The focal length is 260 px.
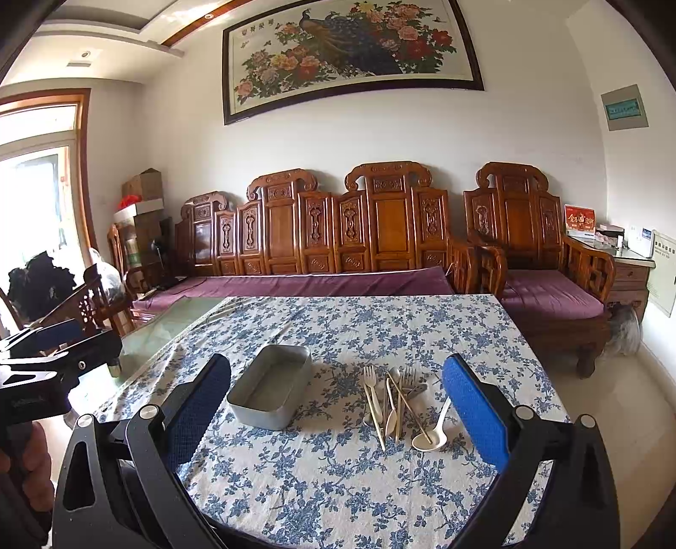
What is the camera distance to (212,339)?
2.421ft

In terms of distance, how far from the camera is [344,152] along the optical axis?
152.0cm

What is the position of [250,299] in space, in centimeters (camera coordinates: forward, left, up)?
(101.7, 35.3, -9.9)

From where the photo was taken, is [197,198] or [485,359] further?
[197,198]

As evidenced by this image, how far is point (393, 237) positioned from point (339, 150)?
647 millimetres

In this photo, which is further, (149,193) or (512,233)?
(149,193)

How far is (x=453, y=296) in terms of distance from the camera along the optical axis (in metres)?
0.85

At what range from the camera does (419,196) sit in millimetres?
1435

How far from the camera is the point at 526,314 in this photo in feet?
2.76

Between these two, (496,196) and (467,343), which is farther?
(496,196)

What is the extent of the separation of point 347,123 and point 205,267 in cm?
146.5

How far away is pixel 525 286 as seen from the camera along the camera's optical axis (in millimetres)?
1018

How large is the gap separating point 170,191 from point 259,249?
112.6 centimetres

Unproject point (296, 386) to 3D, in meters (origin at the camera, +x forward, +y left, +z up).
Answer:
(0.469, 0.079, -0.216)

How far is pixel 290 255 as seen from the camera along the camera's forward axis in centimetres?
167.6

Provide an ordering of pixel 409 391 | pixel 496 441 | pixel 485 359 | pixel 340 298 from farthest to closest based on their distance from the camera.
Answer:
pixel 340 298, pixel 485 359, pixel 409 391, pixel 496 441

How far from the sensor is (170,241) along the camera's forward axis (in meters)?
1.95

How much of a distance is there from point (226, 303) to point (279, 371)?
1.800 ft

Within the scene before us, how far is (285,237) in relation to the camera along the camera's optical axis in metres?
1.68

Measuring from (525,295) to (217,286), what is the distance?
1.74 m

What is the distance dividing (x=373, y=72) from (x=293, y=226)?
1162mm

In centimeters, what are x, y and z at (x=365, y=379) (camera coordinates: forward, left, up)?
(52.1, -5.9, -22.1)

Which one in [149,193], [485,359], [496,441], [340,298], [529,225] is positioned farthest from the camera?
[149,193]
